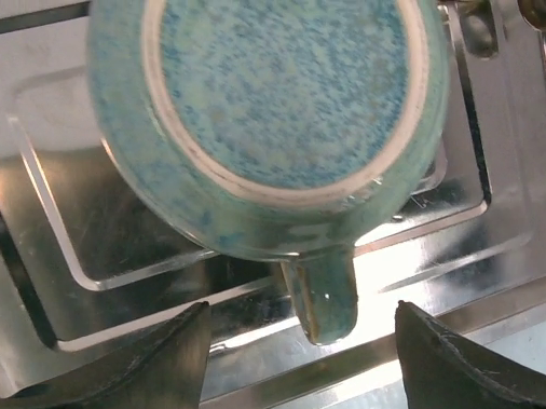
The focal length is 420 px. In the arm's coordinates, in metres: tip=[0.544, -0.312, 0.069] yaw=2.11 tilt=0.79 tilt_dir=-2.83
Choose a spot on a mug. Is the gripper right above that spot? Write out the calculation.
Mug: pixel (274, 126)
Going straight down, the gripper lands at: (302, 312)
Error right in the image ≈ -0.015 m
Error up in the image ≈ 0.055 m
Image right, in the arm's axes = (cos(yaw), sin(yaw)) = (cos(2.11), sin(2.11)) = (-0.513, 0.858)
Image up, in the arm's axes = (-sin(yaw), cos(yaw)) = (-0.858, -0.513)
Move = error right × image right + error up × image up = -0.015 × (-0.513, 0.858) + 0.055 × (-0.858, -0.513) = (-0.039, -0.041) m
New position = tip + move = (0.544, -0.312) + (-0.039, -0.041) = (0.505, -0.353) m
Distance to move = √((-0.039)² + (-0.041)²) = 0.057 m
Lined up (within 0.02 m)? 0.057 ≥ 0.02, so no
